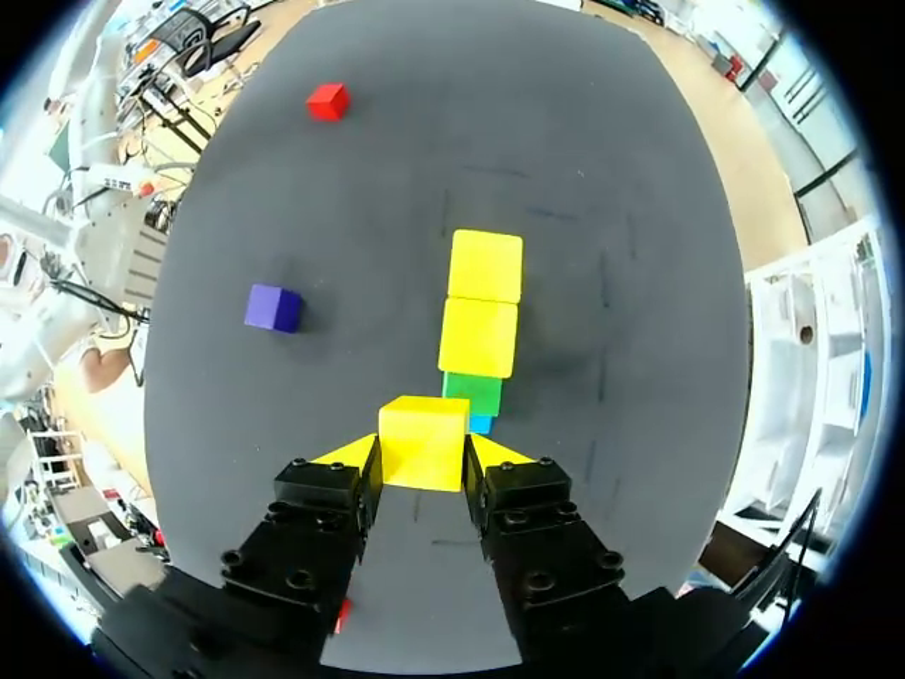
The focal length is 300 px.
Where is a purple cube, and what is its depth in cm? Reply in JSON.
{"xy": [275, 307], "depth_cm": 18.9}
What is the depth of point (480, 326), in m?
0.118
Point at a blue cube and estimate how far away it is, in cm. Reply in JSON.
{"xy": [478, 423], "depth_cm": 17.0}
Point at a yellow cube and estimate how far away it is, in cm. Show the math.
Position in the image: (485, 262)
Opposite edges: (451, 262), (520, 269)
Size in pixels = sqrt((520 - 451)^2 + (269 - 262)^2) = 69 px
Real size ≈ 2.9 cm
Depth = focal length * real size / size in pixels = 300 * 2.9 / 69 = 12.6 cm
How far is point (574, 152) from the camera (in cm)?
21.6
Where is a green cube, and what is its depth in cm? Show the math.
Position in the image: (482, 389)
Opposite edges: (443, 391), (499, 398)
Size in pixels = sqrt((499 - 443)^2 + (398 - 391)^2) = 56 px
Real size ≈ 2.8 cm
Depth = focal length * real size / size in pixels = 300 * 2.8 / 56 = 15.0 cm
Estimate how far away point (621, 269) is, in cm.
20.3
